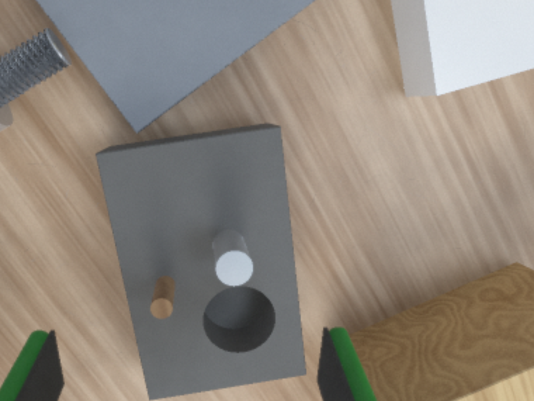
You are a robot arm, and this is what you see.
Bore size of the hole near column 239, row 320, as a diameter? 0.031m.
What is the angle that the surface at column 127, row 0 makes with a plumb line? 90 degrees.
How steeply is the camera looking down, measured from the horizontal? 75 degrees.
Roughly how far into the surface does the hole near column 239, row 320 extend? 0.022m.
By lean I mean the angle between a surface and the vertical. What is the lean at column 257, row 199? 90 degrees.
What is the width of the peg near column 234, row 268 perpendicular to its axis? 0.013m.
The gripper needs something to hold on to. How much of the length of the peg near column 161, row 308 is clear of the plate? 0.023m.
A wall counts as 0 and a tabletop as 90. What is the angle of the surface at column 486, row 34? 90 degrees.
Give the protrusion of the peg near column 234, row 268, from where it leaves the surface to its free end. 0.028m.
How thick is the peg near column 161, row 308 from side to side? 0.008m.
